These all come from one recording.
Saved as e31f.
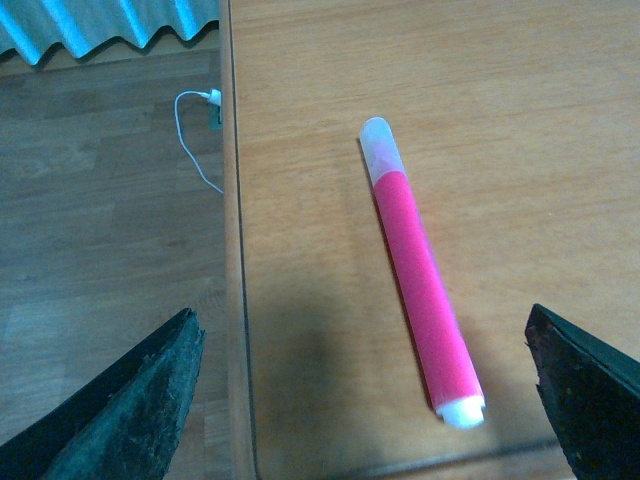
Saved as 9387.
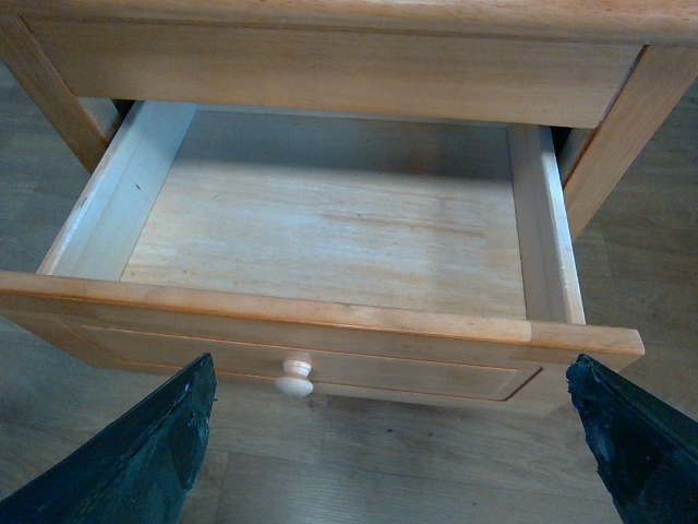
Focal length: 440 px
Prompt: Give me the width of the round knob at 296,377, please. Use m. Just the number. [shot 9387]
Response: 0.019

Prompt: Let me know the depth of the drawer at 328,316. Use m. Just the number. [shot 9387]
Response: 0.216

